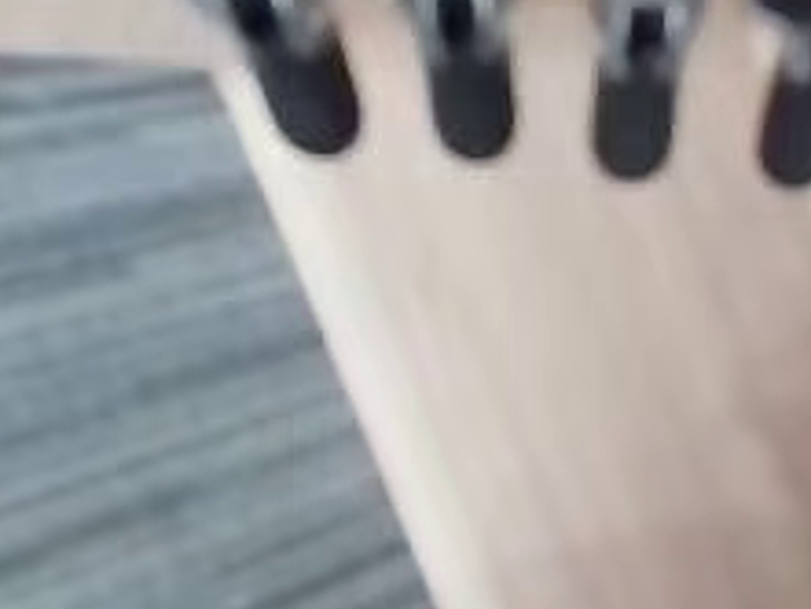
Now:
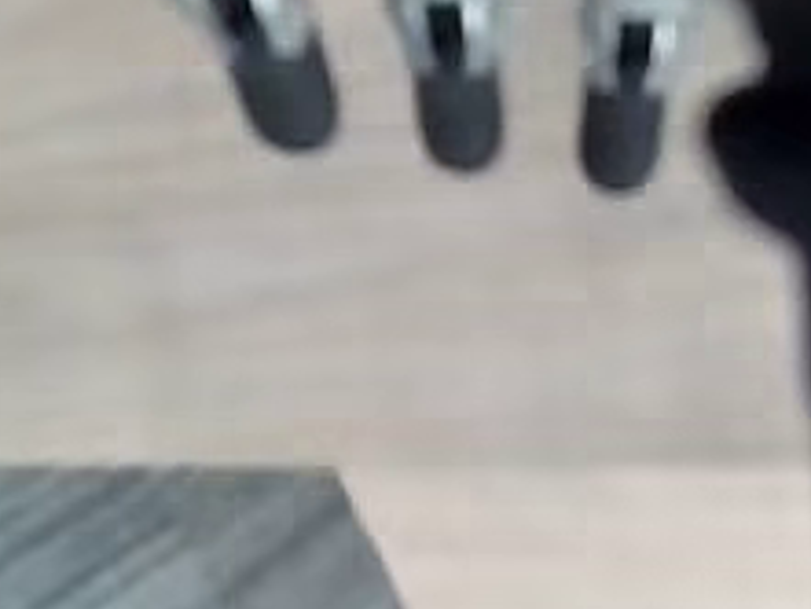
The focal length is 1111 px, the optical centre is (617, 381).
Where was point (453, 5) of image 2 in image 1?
on the gripper
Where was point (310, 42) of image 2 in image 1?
on the gripper
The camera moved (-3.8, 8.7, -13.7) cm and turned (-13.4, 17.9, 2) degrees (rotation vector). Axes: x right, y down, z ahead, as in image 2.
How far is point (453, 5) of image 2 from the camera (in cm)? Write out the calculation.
In image 1: it moves with the camera, so can't triangulate
Depth ~ 12.5 cm
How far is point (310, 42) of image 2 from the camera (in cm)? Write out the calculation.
In image 1: it moves with the camera, so can't triangulate
Depth ~ 13.1 cm
